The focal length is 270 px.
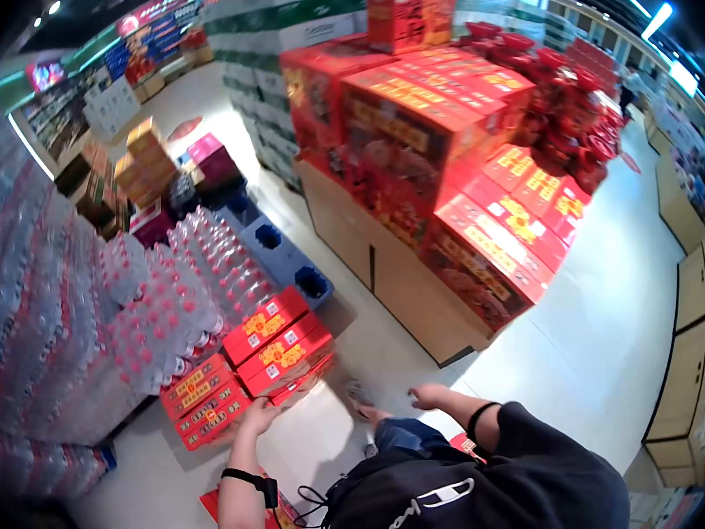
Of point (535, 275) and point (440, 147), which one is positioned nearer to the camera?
point (440, 147)

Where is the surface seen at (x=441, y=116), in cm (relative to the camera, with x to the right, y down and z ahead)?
(19.4, -32.9, 51.4)

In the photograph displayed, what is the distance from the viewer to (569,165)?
2.863ft

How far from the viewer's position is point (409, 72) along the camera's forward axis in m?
0.647

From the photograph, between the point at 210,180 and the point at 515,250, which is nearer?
the point at 515,250

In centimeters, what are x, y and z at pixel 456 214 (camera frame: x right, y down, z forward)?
(29.2, -14.2, 72.4)

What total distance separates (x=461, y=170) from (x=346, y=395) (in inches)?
45.49

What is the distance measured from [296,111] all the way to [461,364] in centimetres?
150.8

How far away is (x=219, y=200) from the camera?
187.7 centimetres

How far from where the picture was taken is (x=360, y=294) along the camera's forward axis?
1658 mm

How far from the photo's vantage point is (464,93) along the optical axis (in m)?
0.581

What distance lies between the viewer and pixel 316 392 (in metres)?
1.330

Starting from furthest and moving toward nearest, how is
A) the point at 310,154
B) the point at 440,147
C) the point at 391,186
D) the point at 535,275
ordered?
the point at 310,154 → the point at 391,186 → the point at 535,275 → the point at 440,147

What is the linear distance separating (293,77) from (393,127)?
0.519 metres

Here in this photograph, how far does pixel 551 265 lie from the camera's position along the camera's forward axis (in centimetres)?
65.0

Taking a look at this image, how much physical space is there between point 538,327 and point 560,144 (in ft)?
3.947

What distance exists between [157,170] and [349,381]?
195.8 cm

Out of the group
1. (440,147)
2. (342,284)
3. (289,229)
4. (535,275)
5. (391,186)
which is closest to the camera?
(440,147)

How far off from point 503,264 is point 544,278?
15.8 centimetres

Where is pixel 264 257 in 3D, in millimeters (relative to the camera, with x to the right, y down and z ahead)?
(-543, -46, 1618)

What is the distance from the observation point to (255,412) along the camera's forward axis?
53.0cm

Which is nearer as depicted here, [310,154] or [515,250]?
[515,250]

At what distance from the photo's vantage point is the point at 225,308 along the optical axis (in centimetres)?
114.9
